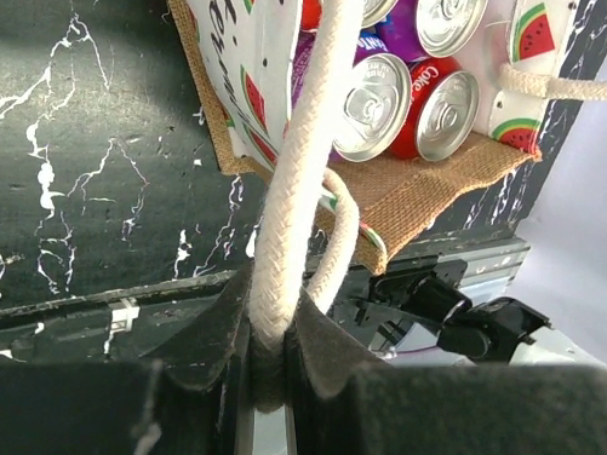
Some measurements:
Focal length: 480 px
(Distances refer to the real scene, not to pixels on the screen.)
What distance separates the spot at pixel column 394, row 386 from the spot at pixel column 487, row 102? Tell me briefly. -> Roughly 28 cm in a straight line.
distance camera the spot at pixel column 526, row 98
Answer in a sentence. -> It's about 27 cm away.
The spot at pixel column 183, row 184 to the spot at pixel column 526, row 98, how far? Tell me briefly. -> Somewhere around 22 cm.
